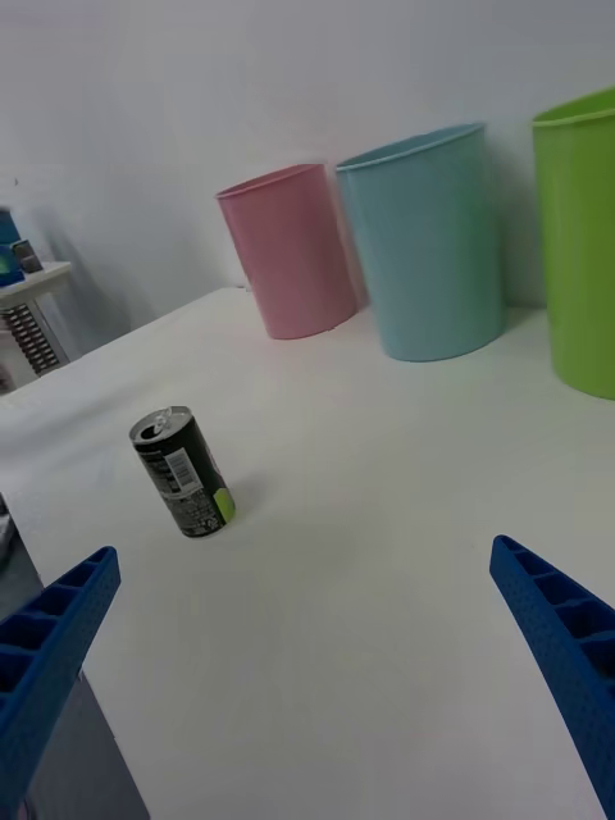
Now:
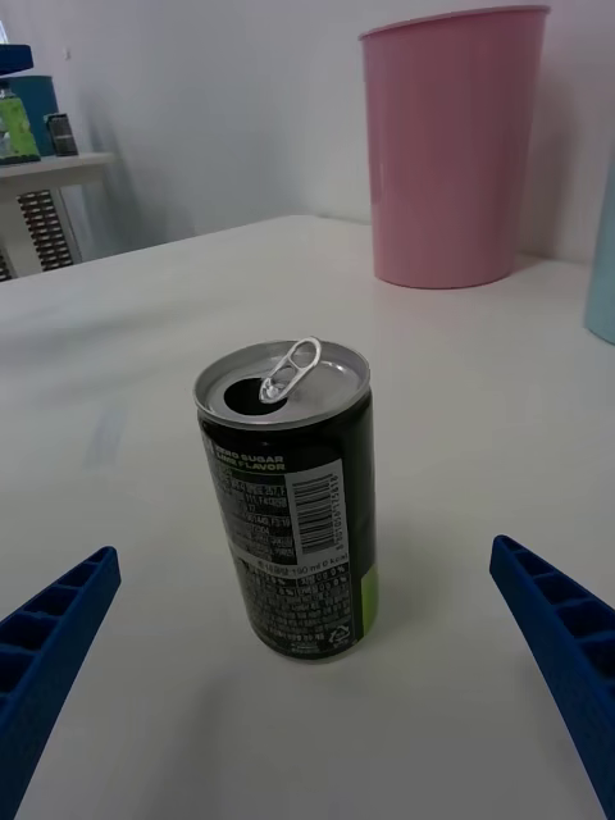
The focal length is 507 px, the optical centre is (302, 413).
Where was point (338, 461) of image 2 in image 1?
[182, 448]
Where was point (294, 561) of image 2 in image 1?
[179, 490]
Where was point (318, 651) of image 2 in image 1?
[205, 531]
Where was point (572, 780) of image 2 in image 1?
[293, 546]
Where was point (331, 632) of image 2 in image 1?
[207, 520]
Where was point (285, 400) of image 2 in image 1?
[161, 430]
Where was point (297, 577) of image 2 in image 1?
[183, 497]
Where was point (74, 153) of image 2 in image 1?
[40, 268]
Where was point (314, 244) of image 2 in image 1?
[232, 315]
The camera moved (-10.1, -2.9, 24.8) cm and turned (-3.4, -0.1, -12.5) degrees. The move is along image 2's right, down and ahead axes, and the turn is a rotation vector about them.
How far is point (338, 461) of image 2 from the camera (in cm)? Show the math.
Same point in image 1: (182, 448)
Lens distortion: small
Corrected for the turn = (182, 448) rotated by (3.4, 0.1, 12.5) degrees = (182, 391)
Parallax in x = 182 - 338 = -156 px
Pixels from centre = 182 - 302 = -120 px
Depth = (focal length * move right - pixels from centre * move ahead) / parallax = (507 * (-10.1) - (-120) * 24.8) / (-156) = (-5120.7 - (-2976)) / (-156) = -2144.7 / (-156) = 13.7 cm
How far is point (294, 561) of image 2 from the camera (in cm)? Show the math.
Same point in image 1: (179, 490)
Lens distortion: small
Corrected for the turn = (179, 490) rotated by (3.4, 0.1, 12.5) degrees = (170, 432)
Parallax in y = 432 - 561 = -129 px
Pixels from centre = 432 - 413 = 19 px
Depth = (focal length * move down - pixels from centre * move ahead) / parallax = (507 * (-2.9) - 19 * 24.8) / (-129) = (-1470.3 - 471.2) / (-129) = -1941.5 / (-129) = 15.1 cm
